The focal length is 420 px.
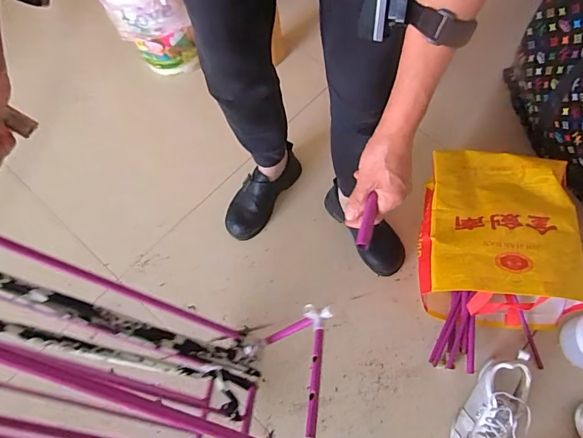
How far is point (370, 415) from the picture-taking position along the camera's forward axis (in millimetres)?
866

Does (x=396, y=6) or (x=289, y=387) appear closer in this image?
(x=396, y=6)

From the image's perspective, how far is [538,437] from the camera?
2.914ft

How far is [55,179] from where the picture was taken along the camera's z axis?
1.18 m

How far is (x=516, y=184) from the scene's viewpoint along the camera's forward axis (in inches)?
35.91

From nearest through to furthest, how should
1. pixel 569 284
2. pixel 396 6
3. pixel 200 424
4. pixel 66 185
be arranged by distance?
pixel 396 6, pixel 200 424, pixel 569 284, pixel 66 185

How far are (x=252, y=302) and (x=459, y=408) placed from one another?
1.674ft

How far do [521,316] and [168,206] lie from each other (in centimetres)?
99.1

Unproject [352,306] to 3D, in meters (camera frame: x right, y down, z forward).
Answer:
(0.143, 0.206, 0.957)

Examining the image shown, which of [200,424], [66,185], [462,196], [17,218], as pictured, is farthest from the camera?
[66,185]

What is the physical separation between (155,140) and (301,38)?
1.765 ft

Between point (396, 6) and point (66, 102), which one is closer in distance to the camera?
point (396, 6)

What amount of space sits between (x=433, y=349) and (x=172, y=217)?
2.659ft

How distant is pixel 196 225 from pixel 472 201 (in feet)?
2.19

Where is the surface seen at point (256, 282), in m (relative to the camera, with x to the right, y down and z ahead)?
(-0.081, 0.153, 1.014)

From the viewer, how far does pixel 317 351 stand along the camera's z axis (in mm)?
636

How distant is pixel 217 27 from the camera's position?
602mm

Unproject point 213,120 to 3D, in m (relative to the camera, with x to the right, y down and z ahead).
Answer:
(-0.239, -0.306, 1.354)

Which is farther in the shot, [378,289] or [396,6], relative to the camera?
[378,289]

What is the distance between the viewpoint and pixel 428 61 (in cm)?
37.5

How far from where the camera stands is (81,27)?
4.220ft

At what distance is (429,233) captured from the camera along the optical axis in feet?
2.78

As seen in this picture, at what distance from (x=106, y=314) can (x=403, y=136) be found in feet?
1.66
